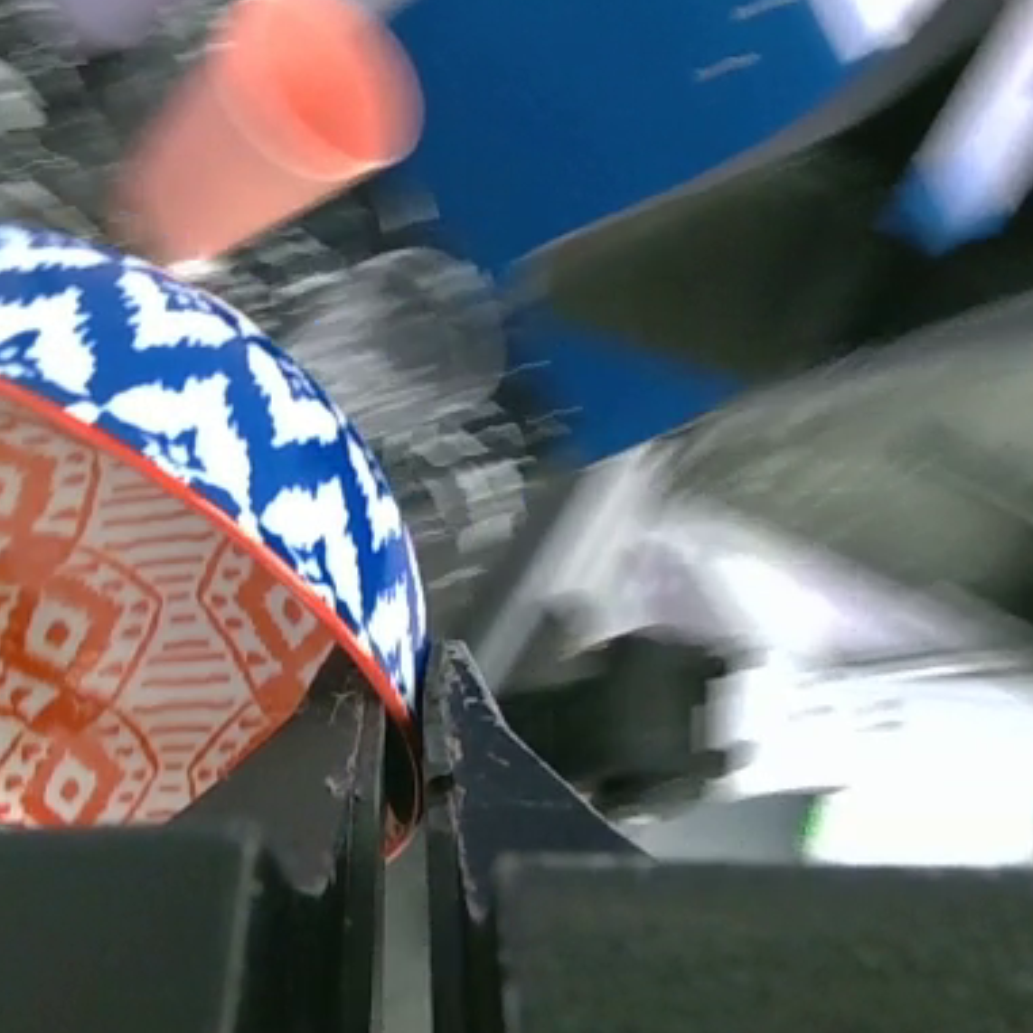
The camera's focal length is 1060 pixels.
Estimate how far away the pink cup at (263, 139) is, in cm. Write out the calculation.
Physical size ~ 7.8 cm
Endpoints: (213, 46), (302, 211)
Size in the image = sqrt((302 - 213)**2 + (211 - 46)**2) = 187 px
Depth = focal length * physical size / size in the image = 1060 * 7.8 / 187 = 44.2 cm
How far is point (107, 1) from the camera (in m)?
0.519
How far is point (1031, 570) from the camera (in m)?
0.163
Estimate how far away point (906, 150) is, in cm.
21.9
